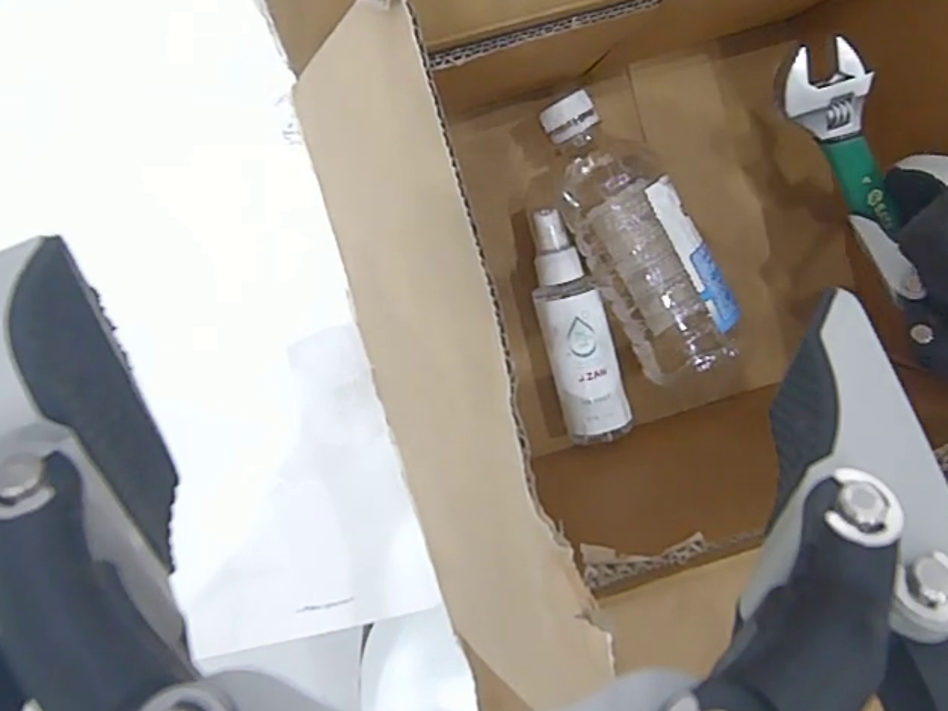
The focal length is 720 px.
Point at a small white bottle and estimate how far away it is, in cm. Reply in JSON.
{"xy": [566, 301], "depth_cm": 41.4}
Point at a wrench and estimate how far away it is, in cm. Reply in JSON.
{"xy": [827, 112], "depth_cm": 31.3}
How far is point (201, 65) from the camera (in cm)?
43.2
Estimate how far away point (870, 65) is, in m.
0.393
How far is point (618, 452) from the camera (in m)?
0.422
